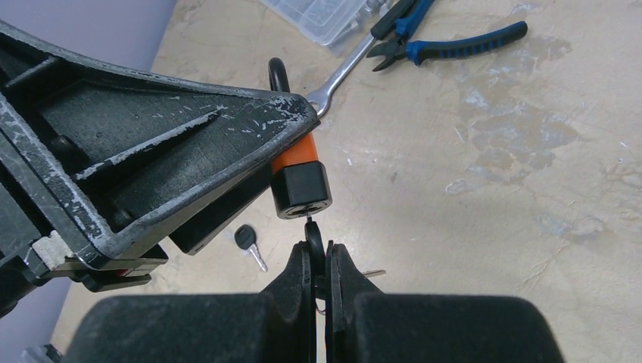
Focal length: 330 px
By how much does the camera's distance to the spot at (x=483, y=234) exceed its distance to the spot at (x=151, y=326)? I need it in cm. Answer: Approx. 25.5 cm
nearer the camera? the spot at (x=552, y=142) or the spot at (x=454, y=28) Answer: The spot at (x=552, y=142)
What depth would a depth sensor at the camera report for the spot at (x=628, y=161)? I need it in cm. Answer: Approx. 25.5 cm
